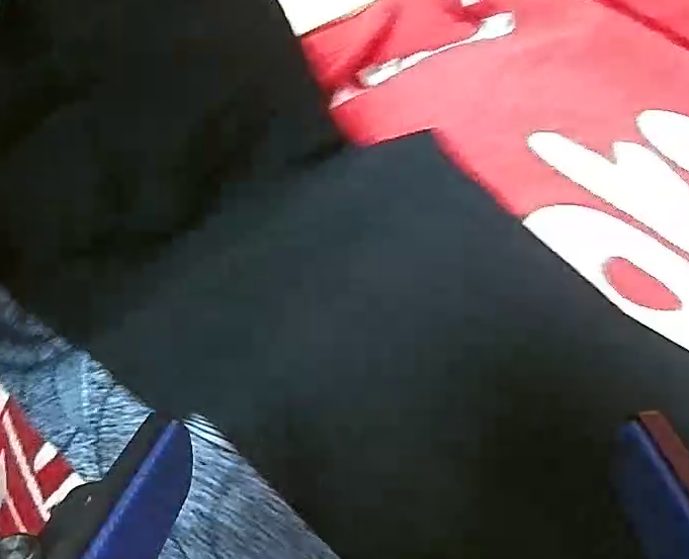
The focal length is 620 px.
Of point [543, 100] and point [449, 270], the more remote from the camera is point [543, 100].
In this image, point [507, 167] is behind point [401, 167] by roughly 4.9 cm.
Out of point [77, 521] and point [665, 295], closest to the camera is point [77, 521].
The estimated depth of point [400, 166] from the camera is 27.3 cm.
